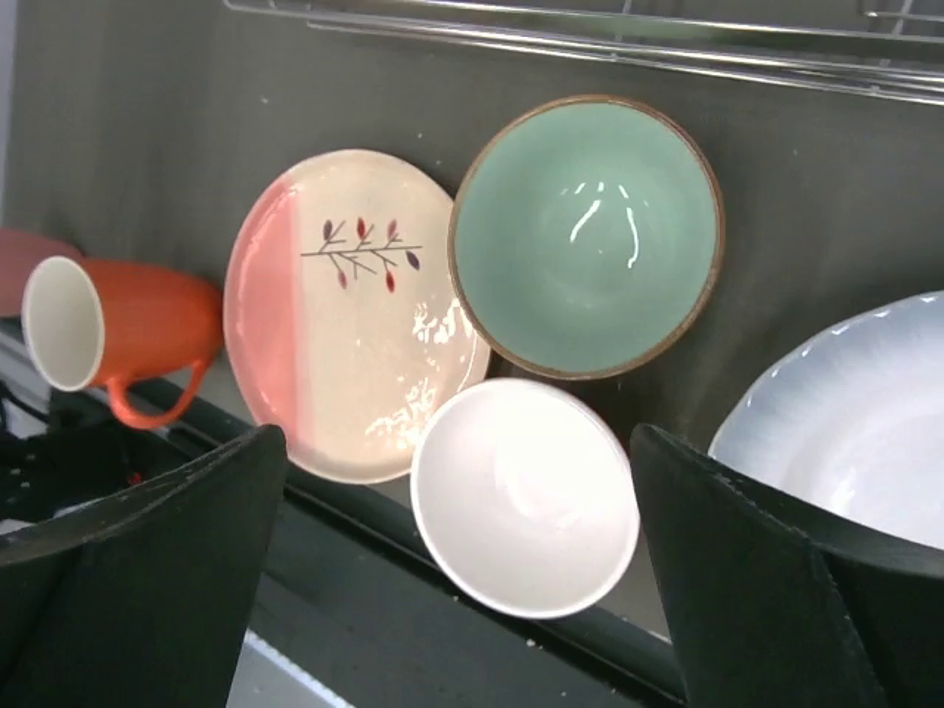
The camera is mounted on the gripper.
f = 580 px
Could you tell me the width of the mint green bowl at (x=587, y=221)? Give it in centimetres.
12.0 centimetres.
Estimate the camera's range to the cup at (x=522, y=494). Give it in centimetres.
32.3 centimetres.
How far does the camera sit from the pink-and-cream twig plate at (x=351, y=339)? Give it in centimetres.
37.3 centimetres.
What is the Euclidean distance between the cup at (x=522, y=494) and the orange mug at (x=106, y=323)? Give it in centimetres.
26.1 centimetres.
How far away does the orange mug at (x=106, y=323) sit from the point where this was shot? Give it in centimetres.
33.5 centimetres.
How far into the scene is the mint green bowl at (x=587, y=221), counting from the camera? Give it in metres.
0.284 metres.
